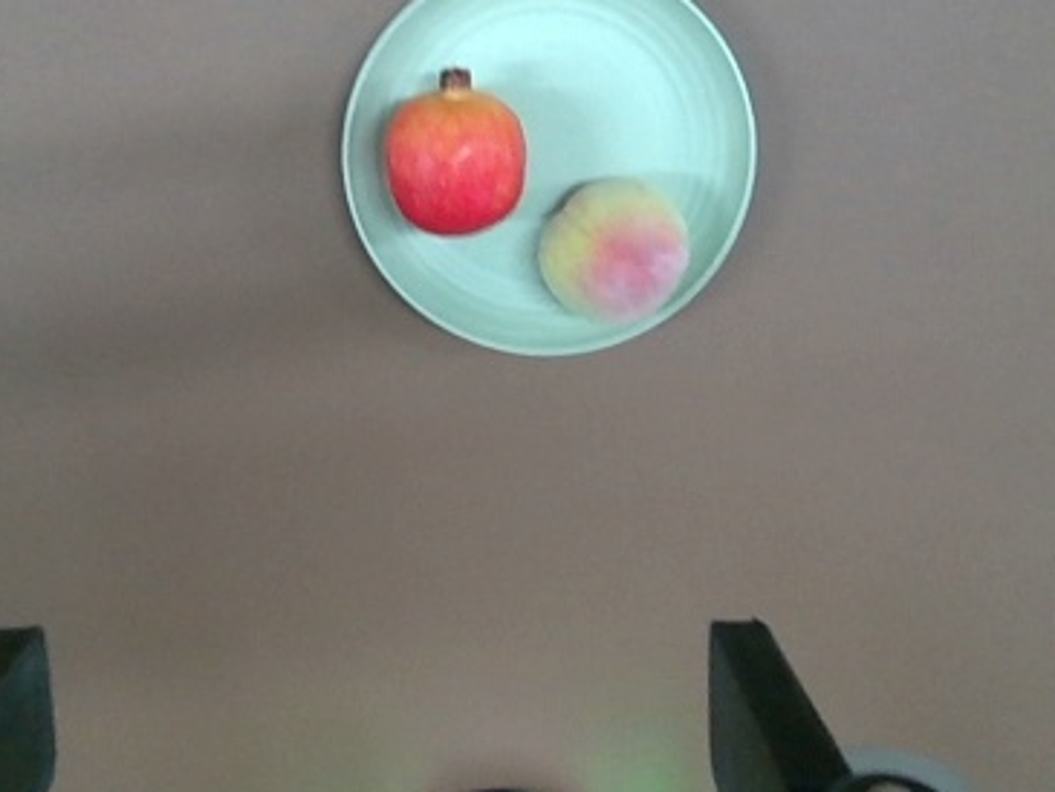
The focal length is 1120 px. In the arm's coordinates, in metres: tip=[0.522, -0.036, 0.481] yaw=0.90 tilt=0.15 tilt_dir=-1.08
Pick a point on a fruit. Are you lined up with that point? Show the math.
Fruit: at (458, 137)
Going straight down, the gripper lands at: (473, 152)
Gap right in the image ≈ -0.008 m
Gap up in the image ≈ 0.007 m
Image right, in the arm's axes = (cos(yaw), sin(yaw)) = (cos(0.90), sin(0.90)) = (0.622, 0.783)
Image up, in the arm's axes = (-sin(yaw), cos(yaw)) = (-0.783, 0.622)
Move = gap right * image right + gap up * image up = -0.008 * (0.622, 0.783) + 0.007 * (-0.783, 0.622) = (-0.010, -0.002) m
Goal = tip + move = (0.522, -0.036) + (-0.010, -0.002) = (0.512, -0.038) m
Length of the move = sqrt((-0.010)^2 + (-0.002)^2) = 0.010 m
Lined up (within 0.02 m)? 0.010 < 0.02, so yes
